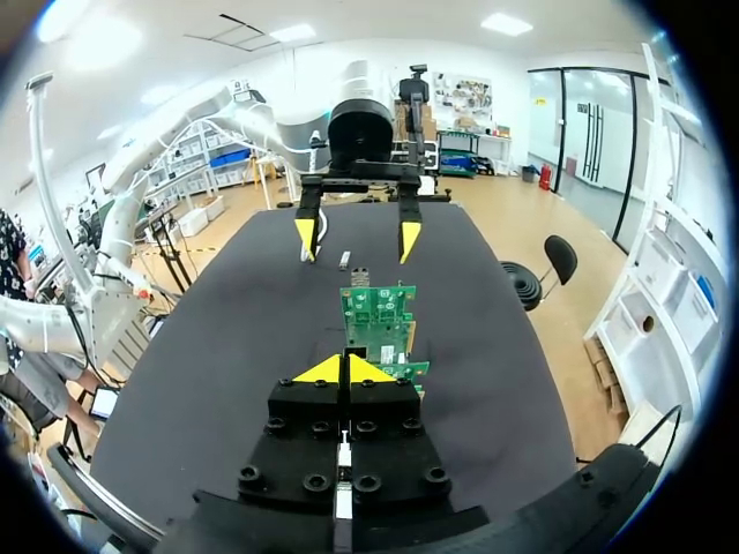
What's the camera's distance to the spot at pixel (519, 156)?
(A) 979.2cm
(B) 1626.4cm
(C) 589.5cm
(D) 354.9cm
(D)
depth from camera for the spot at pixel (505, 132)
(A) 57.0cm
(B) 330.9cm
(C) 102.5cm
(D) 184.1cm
(B)
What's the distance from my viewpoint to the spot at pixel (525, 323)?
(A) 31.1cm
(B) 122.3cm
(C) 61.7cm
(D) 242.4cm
(A)
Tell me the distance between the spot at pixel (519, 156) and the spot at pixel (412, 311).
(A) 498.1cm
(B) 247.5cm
(A)
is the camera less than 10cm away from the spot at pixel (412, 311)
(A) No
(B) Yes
(A)
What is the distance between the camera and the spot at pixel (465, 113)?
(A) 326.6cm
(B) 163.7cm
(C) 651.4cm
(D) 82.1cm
(A)
